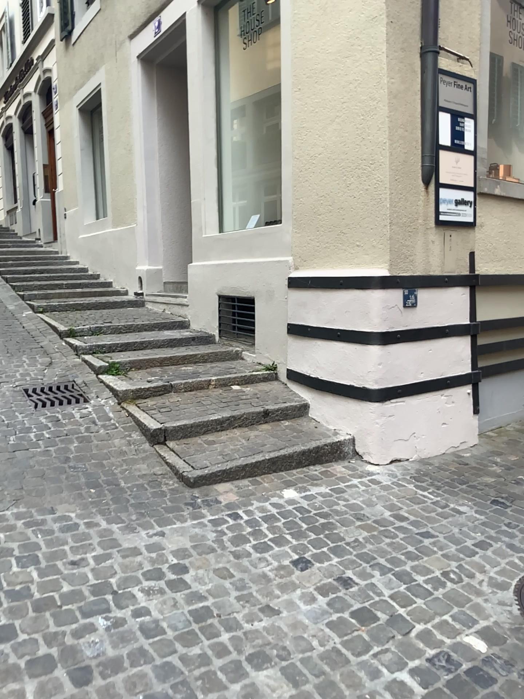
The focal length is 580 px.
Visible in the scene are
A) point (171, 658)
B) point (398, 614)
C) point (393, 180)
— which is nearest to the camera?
point (171, 658)

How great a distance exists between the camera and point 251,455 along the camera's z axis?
11.5 ft

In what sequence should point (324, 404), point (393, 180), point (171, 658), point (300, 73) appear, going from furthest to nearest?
point (300, 73)
point (324, 404)
point (393, 180)
point (171, 658)

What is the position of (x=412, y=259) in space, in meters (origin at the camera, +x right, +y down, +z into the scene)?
(0.98, -0.53, 3.76)

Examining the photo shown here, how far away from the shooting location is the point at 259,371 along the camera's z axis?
473cm

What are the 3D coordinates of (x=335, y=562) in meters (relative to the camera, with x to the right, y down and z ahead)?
(0.33, 0.97, 2.54)

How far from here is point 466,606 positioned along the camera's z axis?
90.0 inches

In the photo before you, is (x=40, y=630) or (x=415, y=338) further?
(x=415, y=338)

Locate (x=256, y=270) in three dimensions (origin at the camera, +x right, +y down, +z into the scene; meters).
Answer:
(-0.04, -0.60, 4.88)

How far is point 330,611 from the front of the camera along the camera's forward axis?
2213 millimetres

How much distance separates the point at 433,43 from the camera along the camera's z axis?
3820 mm

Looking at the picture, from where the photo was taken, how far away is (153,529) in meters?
2.67

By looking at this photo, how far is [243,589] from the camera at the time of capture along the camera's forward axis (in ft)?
7.56

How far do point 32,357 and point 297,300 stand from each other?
2.29 m

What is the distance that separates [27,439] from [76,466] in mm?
439

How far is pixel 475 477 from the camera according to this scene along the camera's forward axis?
3.53m

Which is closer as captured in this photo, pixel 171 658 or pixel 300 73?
pixel 171 658

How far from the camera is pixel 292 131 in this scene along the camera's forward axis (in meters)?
4.39

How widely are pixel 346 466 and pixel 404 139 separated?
208cm

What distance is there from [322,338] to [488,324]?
4.80ft

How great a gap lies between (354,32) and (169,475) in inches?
117

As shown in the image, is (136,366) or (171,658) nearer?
(171,658)

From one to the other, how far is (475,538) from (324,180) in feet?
8.27
